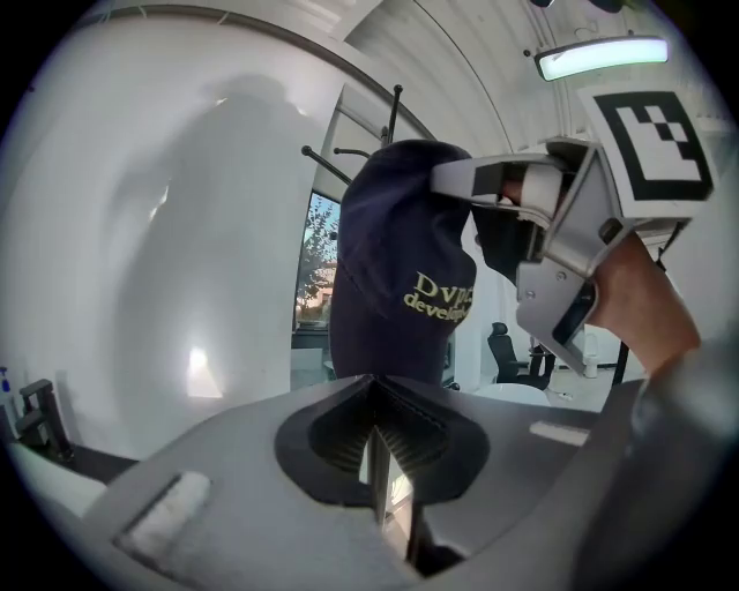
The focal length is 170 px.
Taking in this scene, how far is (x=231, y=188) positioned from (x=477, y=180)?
54.6 cm

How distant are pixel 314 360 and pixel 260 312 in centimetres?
47.7

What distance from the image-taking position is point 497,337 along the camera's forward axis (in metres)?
1.873

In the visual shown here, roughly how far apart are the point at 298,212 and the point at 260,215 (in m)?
0.114

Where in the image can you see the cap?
(392, 271)

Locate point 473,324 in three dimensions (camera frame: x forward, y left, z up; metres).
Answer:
(1.516, -0.986, -0.302)

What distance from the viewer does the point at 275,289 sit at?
417mm

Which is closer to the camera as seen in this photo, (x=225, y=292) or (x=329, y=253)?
(x=225, y=292)

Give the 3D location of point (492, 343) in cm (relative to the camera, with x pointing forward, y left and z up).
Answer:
(182.7, -147.5, -60.9)

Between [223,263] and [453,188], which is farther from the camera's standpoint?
[223,263]

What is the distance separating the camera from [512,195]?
0.264ft

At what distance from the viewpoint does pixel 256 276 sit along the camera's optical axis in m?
0.389

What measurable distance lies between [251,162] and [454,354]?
6.369 feet

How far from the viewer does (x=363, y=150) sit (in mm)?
957

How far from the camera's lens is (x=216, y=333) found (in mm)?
314

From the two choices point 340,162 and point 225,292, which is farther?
point 340,162

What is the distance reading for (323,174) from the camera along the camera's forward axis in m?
0.749

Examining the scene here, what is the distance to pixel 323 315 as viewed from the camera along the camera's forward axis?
780 mm
